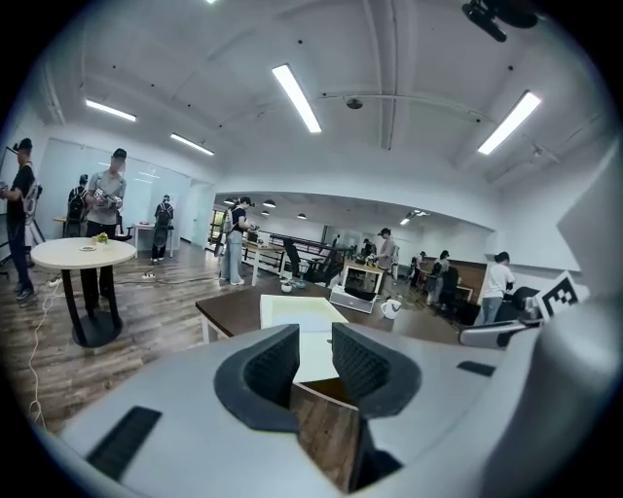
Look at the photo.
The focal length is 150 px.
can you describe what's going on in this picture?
it's a fisheye view of a big indoor workspace with a wood-look floor and white walls, seen from just behind a pair of dark gripper fingers. several people, many in caps, are standing around at different tables. long bright lights hang overhead.
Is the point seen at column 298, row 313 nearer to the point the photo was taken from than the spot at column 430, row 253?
Yes
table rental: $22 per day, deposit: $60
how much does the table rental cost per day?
$22 per day
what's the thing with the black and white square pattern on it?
it's a white panel with a printed square marker, like the tags cameras use for tracking.
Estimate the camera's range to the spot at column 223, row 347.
0.06 m
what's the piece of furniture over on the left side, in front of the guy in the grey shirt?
it's a round table with a pale top and a dark base.
